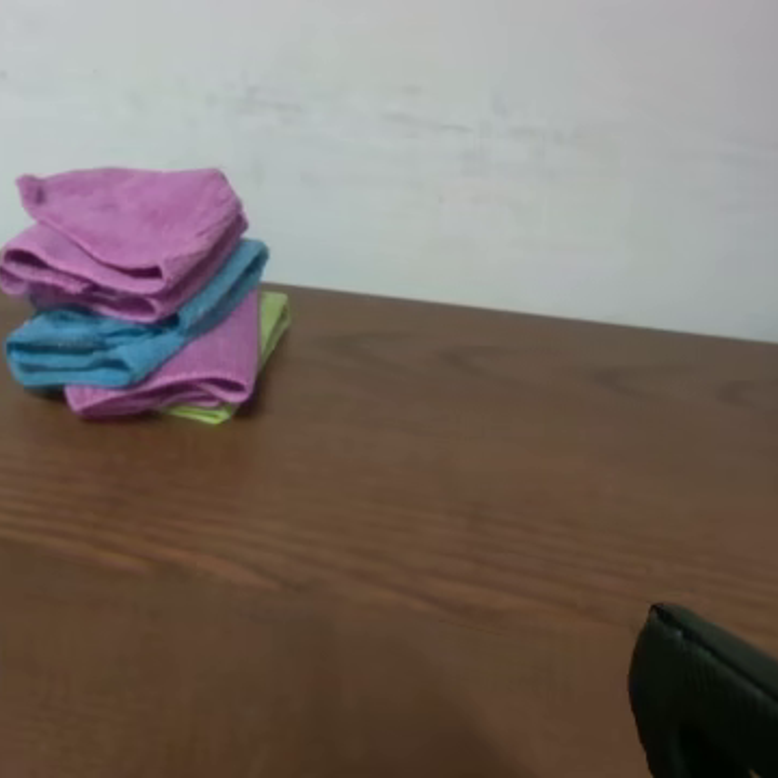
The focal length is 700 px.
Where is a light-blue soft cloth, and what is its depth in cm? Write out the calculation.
Location: (76, 346)
Edge pixels: (14, 373), (249, 291)
Span in the image = √((249 - 14)² + (373 - 291)²) = 249 px
Physical span ≈ 15.7 cm
Distance from the camera = focal length × physical span / span in the image = 700 × 15.7 / 249 = 44.1 cm
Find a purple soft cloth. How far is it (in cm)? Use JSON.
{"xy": [206, 377], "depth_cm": 40.8}
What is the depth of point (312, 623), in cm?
30.9
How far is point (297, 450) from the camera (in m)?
0.42
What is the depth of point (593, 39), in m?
0.54
